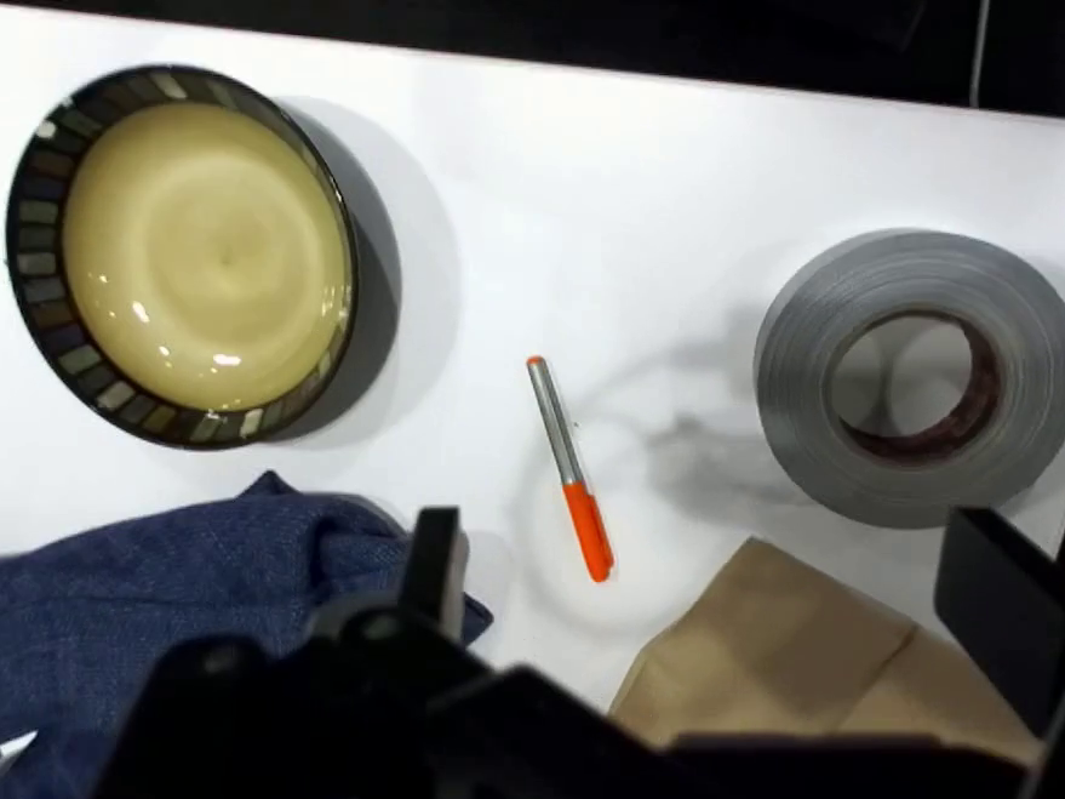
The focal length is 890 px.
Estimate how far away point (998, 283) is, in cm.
41.5
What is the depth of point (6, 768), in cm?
56.9
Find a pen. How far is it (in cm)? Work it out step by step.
Pixel: (573, 471)
Edge pixels: (537, 356), (605, 581)
Apparent size = √((605 - 537)² + (581 - 356)²) = 235 px
Real size ≈ 14.1 cm
Distance = focal length · real size / apparent size = 890 · 14.1 / 235 = 53.4 cm
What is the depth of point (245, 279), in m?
0.508
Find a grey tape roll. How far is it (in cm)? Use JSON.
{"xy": [919, 376], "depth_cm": 47.9}
